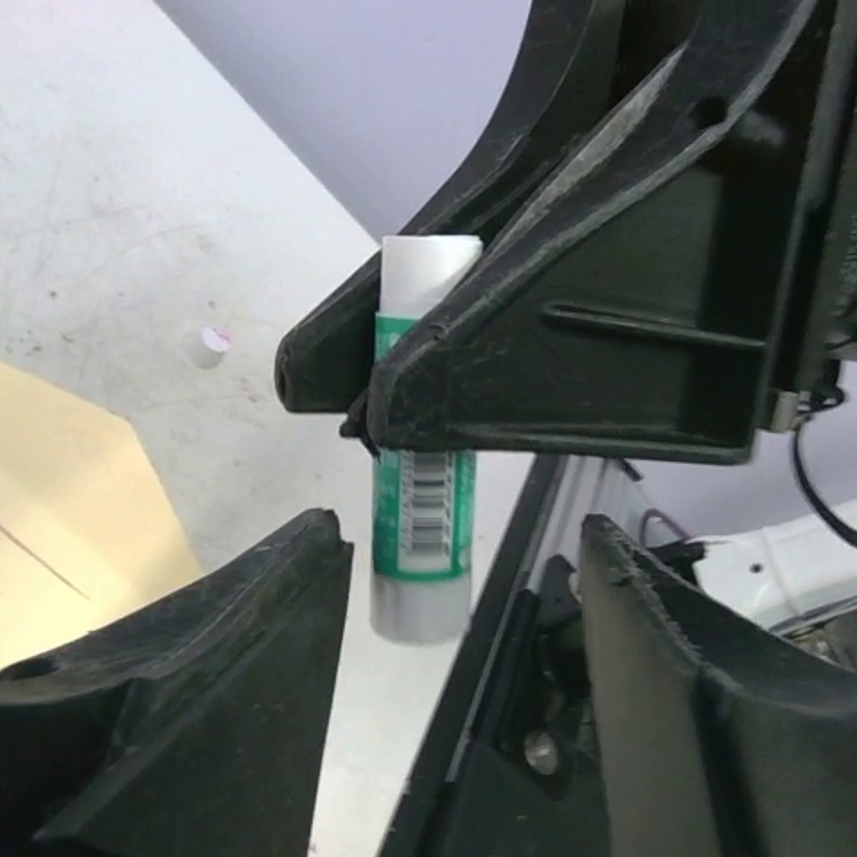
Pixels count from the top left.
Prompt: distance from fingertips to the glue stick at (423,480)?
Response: 1.6 cm

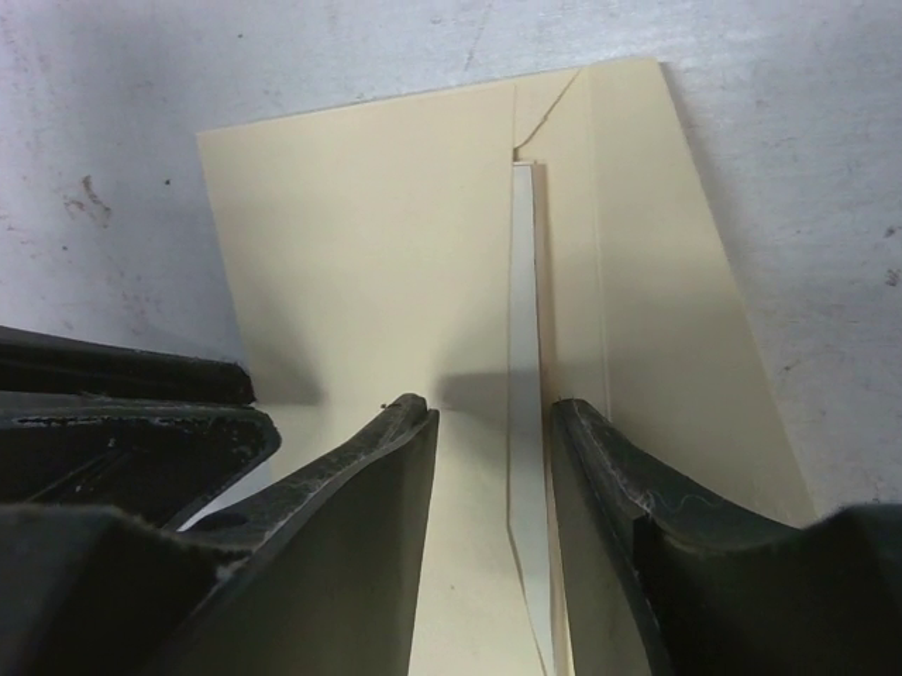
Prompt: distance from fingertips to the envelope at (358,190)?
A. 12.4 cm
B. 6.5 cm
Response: B.

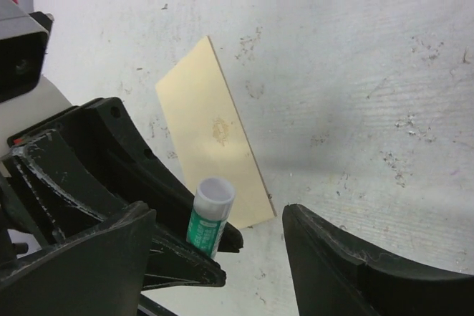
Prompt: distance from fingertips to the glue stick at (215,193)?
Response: 0.8 cm

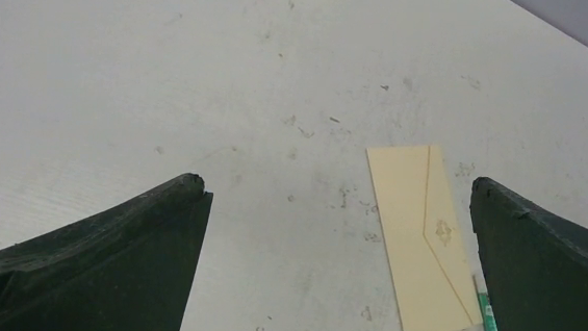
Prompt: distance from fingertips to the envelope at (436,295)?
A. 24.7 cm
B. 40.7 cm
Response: B.

